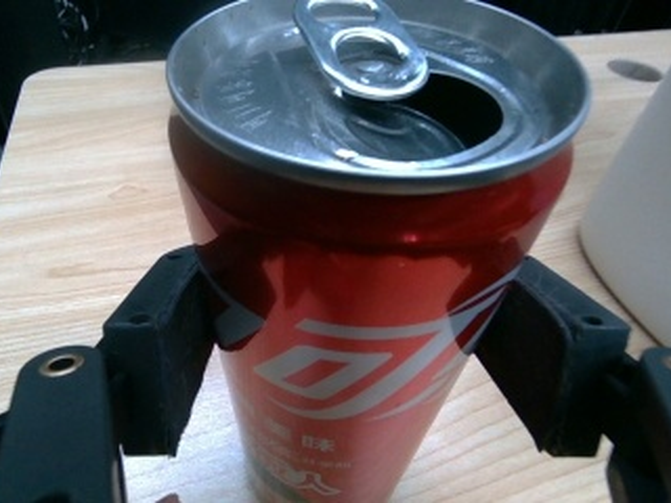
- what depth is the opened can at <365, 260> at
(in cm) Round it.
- Somewhere near 6 centimetres.
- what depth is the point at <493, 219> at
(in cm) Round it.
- Somewhere near 6 centimetres.
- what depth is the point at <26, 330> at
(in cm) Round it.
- Somewhere near 19 centimetres.
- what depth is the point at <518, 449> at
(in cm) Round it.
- Somewhere near 18 centimetres.
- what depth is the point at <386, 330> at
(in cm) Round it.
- Somewhere near 7 centimetres.
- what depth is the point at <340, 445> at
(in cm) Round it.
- Somewhere near 9 centimetres.
